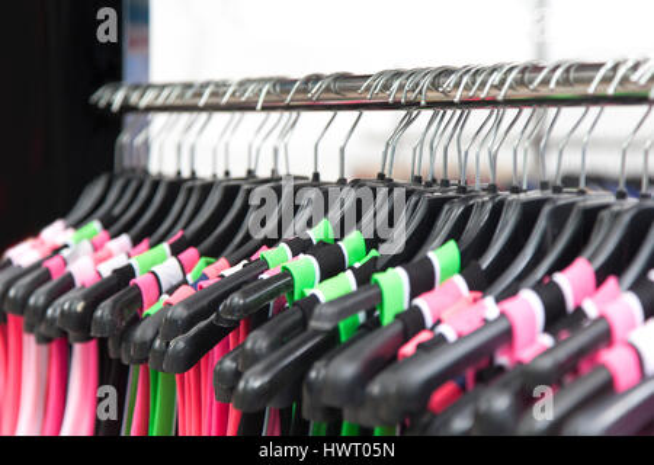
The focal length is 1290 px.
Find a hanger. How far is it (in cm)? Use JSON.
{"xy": [544, 268], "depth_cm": 89.5}
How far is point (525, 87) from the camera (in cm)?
96.6
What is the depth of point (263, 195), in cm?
109.1
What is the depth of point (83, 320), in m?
1.04
